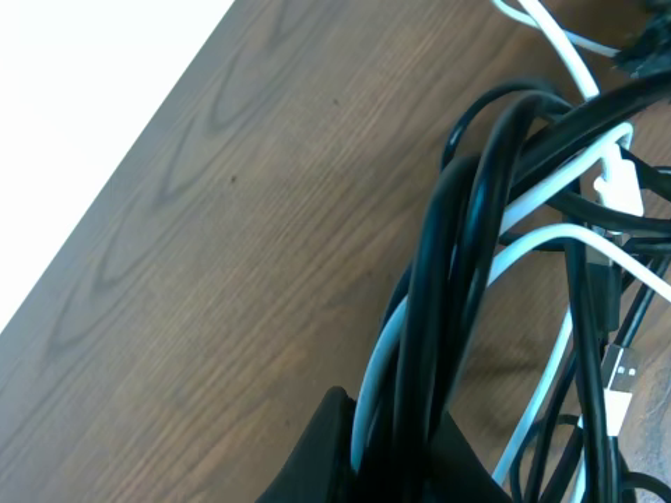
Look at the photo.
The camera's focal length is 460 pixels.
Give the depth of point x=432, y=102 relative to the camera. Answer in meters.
0.347 m
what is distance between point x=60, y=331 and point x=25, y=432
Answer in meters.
0.100 m
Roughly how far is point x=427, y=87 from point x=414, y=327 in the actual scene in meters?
0.323 m
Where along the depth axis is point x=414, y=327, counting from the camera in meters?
0.070 m
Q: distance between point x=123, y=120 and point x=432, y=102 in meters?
0.353 m
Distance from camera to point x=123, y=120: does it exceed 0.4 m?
yep
